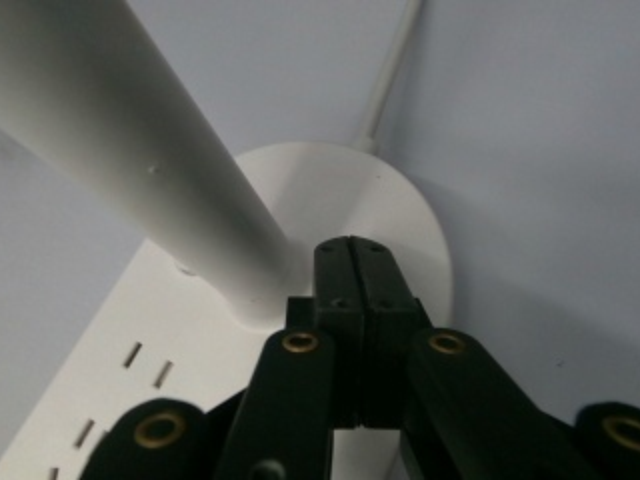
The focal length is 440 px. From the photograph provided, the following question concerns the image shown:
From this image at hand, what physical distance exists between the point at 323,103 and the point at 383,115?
2.7 cm

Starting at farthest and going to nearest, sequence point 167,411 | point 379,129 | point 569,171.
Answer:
point 379,129 > point 569,171 > point 167,411

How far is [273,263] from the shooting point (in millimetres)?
95

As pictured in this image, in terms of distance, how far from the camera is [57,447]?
116 mm

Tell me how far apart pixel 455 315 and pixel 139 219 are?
10.3 cm

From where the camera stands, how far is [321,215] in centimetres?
13.0

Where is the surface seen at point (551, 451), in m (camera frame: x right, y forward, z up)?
(0.026, 0.049, -0.024)

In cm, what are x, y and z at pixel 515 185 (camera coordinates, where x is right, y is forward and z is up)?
(6.6, 15.0, 1.9)

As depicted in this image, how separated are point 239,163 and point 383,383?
9.3 centimetres

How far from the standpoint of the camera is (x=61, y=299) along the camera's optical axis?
174 mm

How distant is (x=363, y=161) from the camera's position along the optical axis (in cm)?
13.6

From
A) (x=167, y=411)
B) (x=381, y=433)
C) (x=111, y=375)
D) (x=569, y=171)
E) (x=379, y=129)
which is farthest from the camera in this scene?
(x=379, y=129)

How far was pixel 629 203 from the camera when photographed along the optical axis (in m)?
0.139

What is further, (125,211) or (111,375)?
(111,375)

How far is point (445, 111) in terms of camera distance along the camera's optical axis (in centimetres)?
16.7

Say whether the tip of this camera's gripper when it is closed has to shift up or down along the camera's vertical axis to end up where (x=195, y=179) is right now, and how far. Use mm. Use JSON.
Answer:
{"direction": "up", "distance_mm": 18}

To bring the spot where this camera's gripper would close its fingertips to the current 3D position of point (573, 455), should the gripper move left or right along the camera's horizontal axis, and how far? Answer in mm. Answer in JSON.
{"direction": "right", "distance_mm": 24}

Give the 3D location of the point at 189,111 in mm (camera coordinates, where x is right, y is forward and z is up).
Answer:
(-19, 62, 19)

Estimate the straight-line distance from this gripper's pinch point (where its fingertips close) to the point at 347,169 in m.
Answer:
0.039

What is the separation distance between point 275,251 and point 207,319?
37 mm

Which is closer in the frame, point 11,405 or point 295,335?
point 295,335

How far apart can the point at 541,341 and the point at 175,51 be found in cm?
21.1

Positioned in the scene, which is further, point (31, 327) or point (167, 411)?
point (31, 327)

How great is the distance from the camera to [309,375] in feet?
0.204

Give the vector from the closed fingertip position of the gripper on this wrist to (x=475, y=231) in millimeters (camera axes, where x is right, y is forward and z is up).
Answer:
(47, 34, 12)

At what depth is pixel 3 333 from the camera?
175 mm

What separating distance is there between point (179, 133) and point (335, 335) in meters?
0.041
